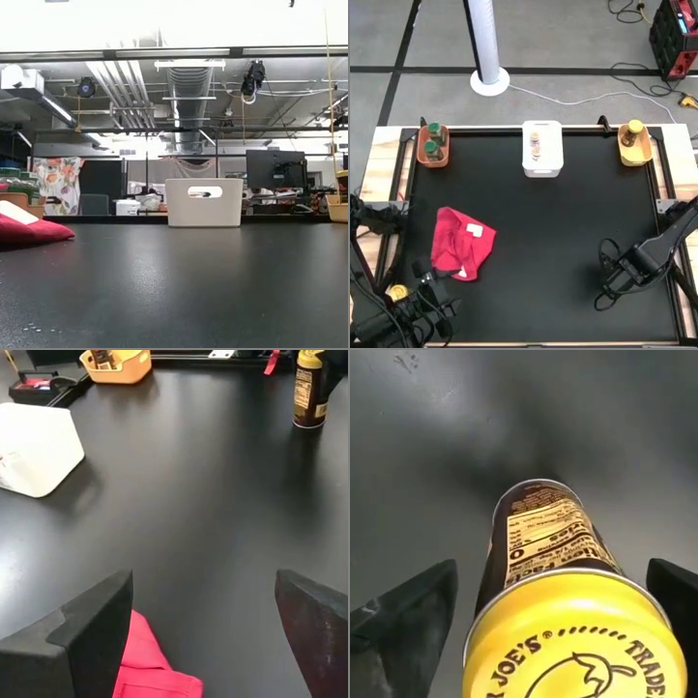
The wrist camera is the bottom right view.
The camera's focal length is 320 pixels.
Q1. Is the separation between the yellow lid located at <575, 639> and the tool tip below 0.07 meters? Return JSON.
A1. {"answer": true}

